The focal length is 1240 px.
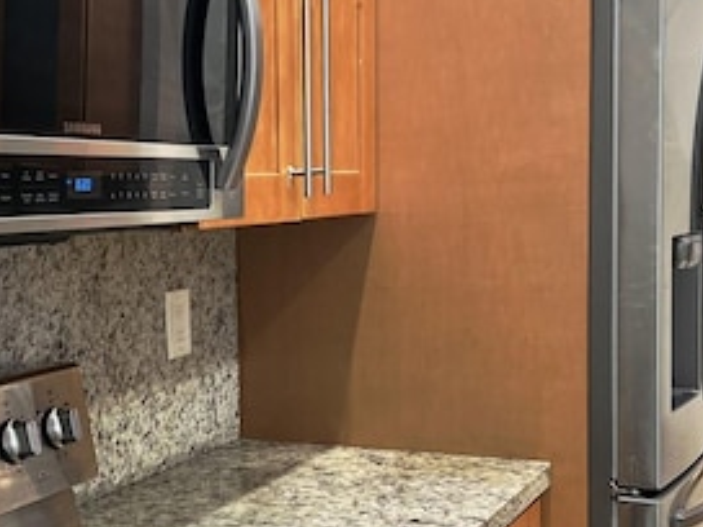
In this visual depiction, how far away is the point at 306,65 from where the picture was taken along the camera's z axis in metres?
1.98

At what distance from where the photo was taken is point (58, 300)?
1.87 m

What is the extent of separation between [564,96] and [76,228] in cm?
110

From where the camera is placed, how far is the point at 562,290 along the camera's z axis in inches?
85.1

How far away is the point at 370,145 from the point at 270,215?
0.43m

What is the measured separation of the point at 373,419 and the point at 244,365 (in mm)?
285

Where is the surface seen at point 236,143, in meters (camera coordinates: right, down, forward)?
(-0.14, -0.15, 1.53)

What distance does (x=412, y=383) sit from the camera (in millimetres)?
2288

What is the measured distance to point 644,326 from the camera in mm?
2101

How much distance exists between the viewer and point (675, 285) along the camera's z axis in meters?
2.19

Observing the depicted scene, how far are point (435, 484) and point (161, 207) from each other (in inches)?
33.8

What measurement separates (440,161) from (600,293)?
1.19ft

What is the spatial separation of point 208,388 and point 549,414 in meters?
0.63

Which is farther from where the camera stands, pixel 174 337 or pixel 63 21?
pixel 174 337

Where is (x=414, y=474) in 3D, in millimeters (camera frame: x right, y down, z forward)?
(108, 364, 2142)

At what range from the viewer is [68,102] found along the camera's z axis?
4.19 ft

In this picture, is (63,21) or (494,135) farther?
(494,135)

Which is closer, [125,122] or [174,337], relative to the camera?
[125,122]

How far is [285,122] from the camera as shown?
1.92 metres

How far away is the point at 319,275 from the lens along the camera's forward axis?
234 cm

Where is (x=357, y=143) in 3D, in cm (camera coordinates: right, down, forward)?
(1, -21, 220)
